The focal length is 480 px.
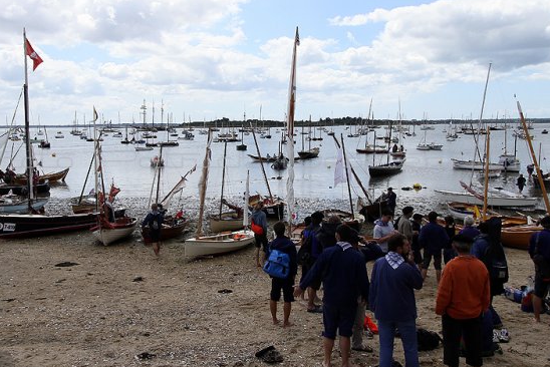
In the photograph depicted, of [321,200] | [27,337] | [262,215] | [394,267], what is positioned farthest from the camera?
[321,200]

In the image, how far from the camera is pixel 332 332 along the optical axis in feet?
20.9

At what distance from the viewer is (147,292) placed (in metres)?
11.5

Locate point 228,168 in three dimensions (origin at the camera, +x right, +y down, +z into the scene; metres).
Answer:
(-6.12, -1.89, 62.17)

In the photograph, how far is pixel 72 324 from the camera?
9004mm

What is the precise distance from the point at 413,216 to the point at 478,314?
732cm

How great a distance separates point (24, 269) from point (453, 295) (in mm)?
12899

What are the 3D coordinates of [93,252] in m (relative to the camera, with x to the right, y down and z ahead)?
(-6.60, 2.50, 17.26)

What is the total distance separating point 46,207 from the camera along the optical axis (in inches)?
1279

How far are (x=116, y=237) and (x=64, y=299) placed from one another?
7623 millimetres

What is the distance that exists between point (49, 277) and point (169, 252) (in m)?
4.62

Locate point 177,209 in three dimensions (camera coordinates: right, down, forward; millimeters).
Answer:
(-6200, 1618, 30099)

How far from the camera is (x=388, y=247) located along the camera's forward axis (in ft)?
18.5

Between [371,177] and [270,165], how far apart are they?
696 inches

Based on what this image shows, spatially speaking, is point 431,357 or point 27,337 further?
point 27,337

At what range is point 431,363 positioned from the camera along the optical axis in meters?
6.67

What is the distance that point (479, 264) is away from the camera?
5662 millimetres

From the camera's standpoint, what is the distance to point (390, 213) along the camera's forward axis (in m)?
10.2

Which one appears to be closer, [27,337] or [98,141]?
[27,337]

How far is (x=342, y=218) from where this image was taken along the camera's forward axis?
21.1 metres

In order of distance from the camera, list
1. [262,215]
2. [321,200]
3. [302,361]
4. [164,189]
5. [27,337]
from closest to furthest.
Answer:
[302,361], [27,337], [262,215], [321,200], [164,189]

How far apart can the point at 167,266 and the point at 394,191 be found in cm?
2824

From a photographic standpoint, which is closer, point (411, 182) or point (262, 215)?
point (262, 215)
